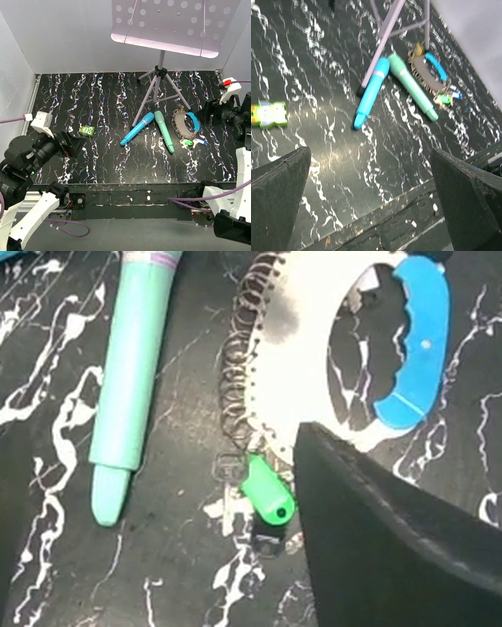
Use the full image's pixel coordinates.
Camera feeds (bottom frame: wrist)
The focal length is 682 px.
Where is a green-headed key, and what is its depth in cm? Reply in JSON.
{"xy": [267, 492], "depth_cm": 42.3}
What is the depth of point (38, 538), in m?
0.438
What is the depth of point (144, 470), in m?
0.442
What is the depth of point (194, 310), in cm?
46.6
